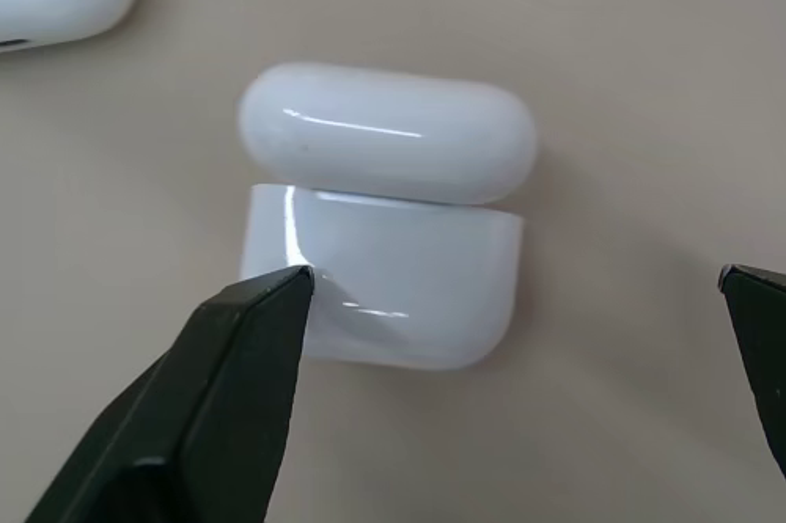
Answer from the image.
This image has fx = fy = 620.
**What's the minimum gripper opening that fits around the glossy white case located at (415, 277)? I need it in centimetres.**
2.8 cm

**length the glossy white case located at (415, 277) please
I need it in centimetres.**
4.8 cm

